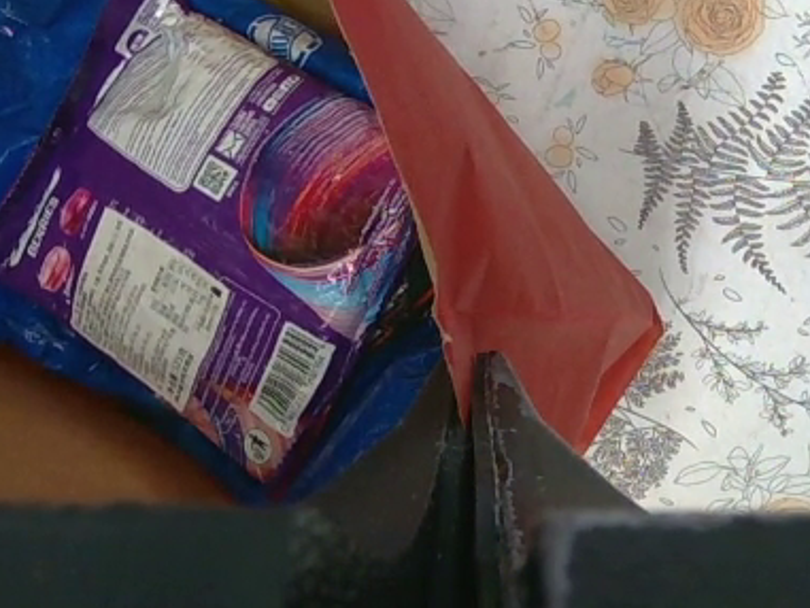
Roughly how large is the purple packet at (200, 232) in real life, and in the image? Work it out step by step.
Physical size ≈ 11.6 cm
Endpoints: (117, 359), (305, 76)
Apparent size = √((305 - 117)² + (359 - 76)²) = 340 px
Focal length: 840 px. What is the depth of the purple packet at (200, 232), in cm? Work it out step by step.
Depth = focal length × physical size / apparent size = 840 × 11.6 / 340 = 28.7 cm
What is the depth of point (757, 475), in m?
0.360
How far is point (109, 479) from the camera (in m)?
0.290
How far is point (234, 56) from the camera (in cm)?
28.3
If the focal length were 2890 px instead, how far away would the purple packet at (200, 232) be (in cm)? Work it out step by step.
Depth = focal length × physical size / apparent size = 2890 × 11.6 / 340 = 98.6 cm
